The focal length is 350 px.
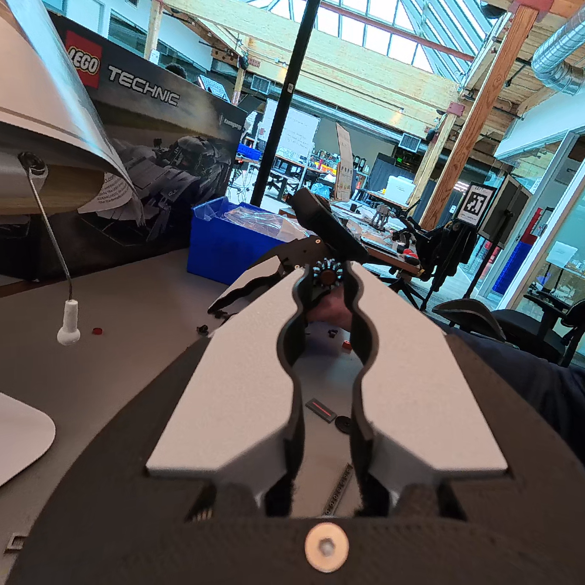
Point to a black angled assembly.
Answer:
[309, 243]

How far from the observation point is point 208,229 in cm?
54.6

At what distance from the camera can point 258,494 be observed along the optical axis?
7.3 cm

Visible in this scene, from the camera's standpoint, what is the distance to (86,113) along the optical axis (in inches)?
8.96

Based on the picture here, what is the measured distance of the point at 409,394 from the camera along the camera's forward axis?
7.4 cm

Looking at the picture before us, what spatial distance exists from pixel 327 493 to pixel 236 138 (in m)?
0.624

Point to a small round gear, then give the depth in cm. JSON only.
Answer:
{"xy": [325, 277], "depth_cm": 15.8}

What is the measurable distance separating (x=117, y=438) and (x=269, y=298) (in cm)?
5.5

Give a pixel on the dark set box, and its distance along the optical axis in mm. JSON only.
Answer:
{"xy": [164, 157], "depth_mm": 526}

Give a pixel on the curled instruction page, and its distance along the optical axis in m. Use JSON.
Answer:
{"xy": [1, 66], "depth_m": 0.174}

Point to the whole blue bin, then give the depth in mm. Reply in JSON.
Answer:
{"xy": [228, 243], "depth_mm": 553}

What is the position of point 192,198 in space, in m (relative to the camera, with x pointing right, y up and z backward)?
(-0.163, 0.157, -0.629)

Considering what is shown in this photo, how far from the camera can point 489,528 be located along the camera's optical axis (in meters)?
0.050

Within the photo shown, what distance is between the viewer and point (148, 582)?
47 mm

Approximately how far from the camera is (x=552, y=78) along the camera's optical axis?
3.572 meters

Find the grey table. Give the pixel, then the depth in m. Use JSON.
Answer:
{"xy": [128, 338], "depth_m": 0.381}

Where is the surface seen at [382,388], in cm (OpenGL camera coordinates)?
(2.1, -2.2, -7.6)

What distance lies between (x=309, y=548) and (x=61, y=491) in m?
0.044

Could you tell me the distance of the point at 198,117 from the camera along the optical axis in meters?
0.560
